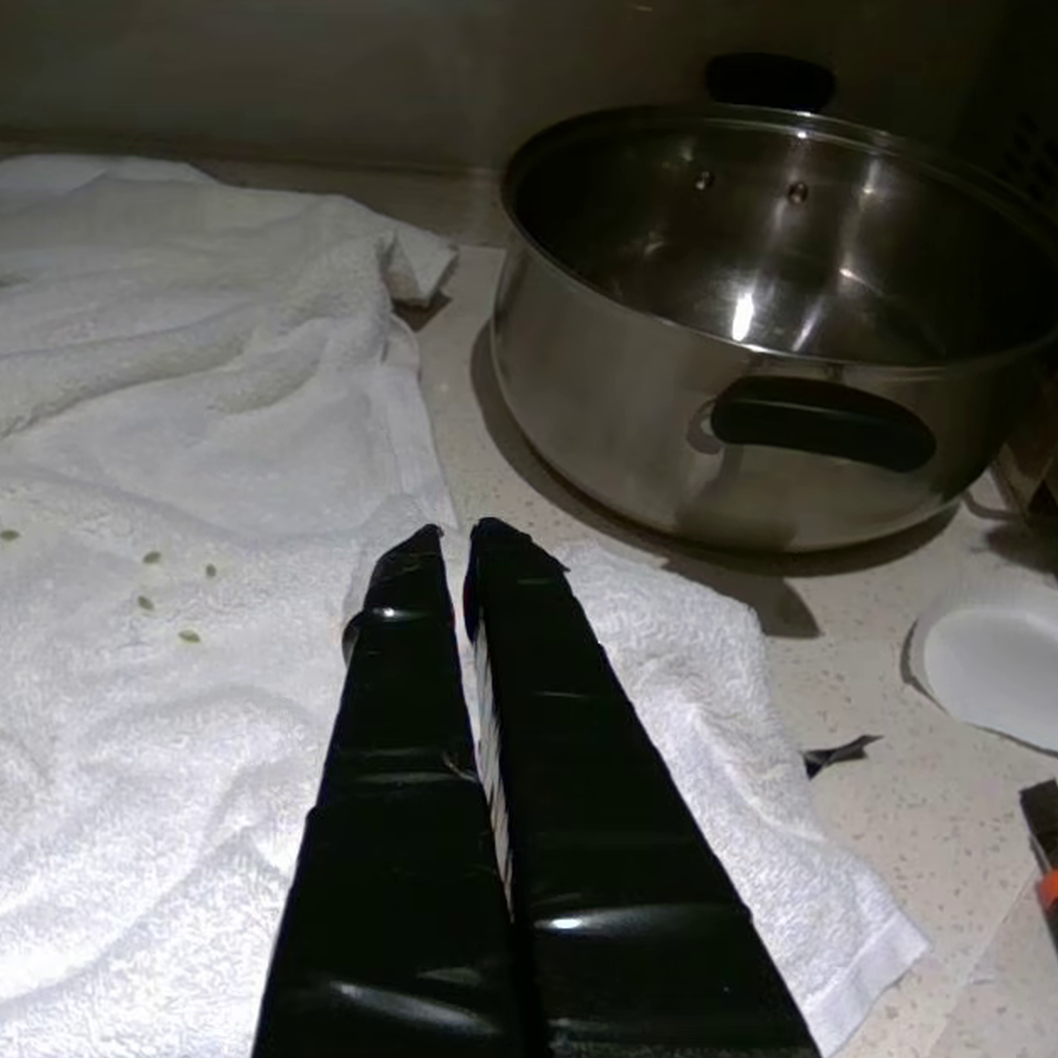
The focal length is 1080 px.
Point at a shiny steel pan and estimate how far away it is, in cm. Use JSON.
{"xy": [785, 315], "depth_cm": 57.6}
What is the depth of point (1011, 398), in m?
0.44
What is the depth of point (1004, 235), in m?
0.51
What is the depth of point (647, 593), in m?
0.35
